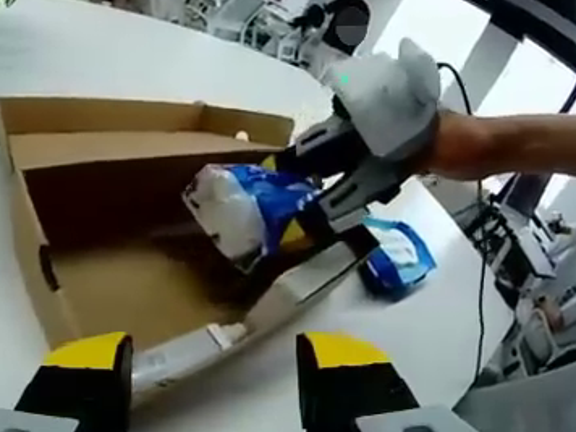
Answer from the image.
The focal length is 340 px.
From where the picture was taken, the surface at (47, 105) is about 10.8in away.
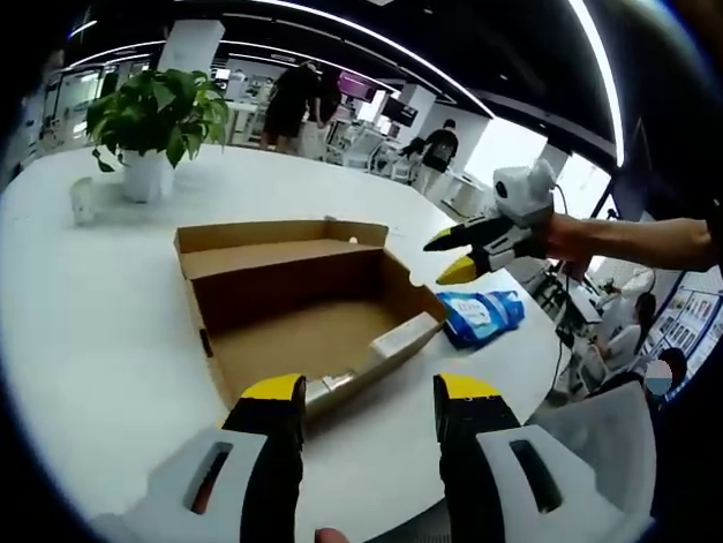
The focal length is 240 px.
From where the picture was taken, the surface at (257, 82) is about 146.5in away.
